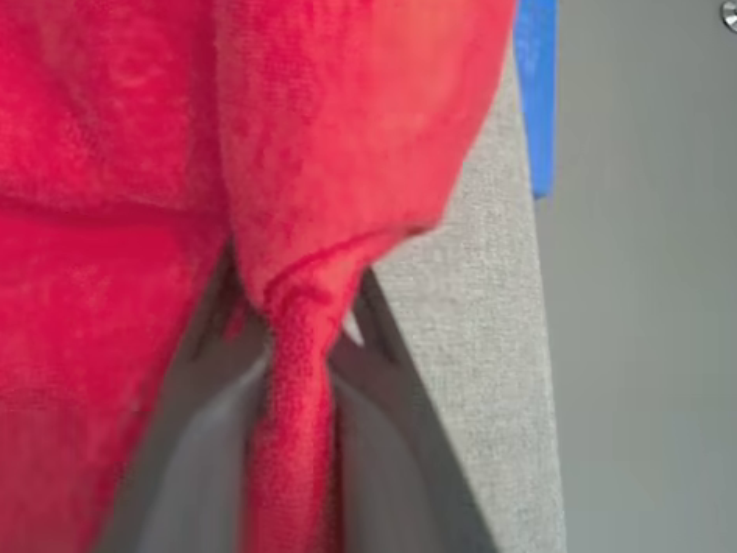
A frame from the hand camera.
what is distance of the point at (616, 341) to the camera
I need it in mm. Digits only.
1090
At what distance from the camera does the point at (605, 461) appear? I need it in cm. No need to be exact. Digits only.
104
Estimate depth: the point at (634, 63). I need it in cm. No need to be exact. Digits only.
118
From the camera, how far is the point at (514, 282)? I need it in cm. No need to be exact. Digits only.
26
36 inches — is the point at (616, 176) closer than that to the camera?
no
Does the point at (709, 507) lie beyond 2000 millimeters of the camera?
no
